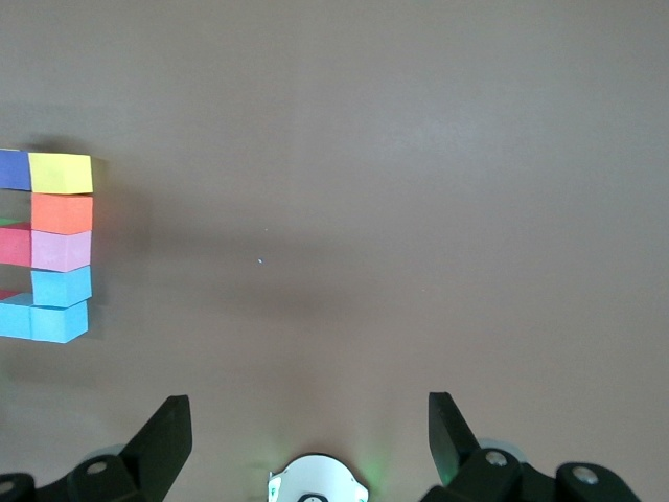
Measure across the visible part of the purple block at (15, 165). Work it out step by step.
True size: about 5.9 cm
Edges: (15, 151), (15, 188)
Size in the image = 188 - 151 = 37 px
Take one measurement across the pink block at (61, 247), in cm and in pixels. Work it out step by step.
True size: about 6.1 cm
Edges: (61, 234), (61, 271)
Size in the image = 271 - 234 = 37 px
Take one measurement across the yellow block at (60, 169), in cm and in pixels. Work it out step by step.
True size: about 6.0 cm
Edges: (60, 154), (60, 192)
Size in the image = 192 - 154 = 38 px
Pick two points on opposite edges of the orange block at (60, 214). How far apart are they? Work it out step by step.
True size: about 6.2 cm
Edges: (60, 233), (62, 194)
Size in the image = sqrt((62 - 60)^2 + (233 - 194)^2) = 39 px
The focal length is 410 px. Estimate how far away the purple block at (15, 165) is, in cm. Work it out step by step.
Distance = focal length * true size / size in the image = 410 * 5.9 / 37 = 65.4 cm
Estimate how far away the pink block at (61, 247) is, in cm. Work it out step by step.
Distance = focal length * true size / size in the image = 410 * 6.1 / 37 = 67.6 cm
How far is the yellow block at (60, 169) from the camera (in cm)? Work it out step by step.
Distance = focal length * true size / size in the image = 410 * 6.0 / 38 = 64.7 cm
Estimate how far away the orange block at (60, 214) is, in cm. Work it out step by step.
Distance = focal length * true size / size in the image = 410 * 6.2 / 39 = 65.2 cm
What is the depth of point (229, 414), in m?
0.760
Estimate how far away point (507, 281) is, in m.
0.672
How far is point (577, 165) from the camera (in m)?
0.628
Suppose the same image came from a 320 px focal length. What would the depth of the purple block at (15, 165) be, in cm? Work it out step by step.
Distance = focal length * true size / size in the image = 320 * 5.9 / 37 = 51.0 cm
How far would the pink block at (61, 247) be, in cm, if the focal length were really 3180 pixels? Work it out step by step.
Distance = focal length * true size / size in the image = 3180 * 6.1 / 37 = 524.3 cm
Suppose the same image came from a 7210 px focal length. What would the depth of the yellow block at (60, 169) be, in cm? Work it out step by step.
Distance = focal length * true size / size in the image = 7210 * 6.0 / 38 = 1138.4 cm
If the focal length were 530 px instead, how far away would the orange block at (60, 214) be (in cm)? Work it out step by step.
Distance = focal length * true size / size in the image = 530 * 6.2 / 39 = 84.3 cm
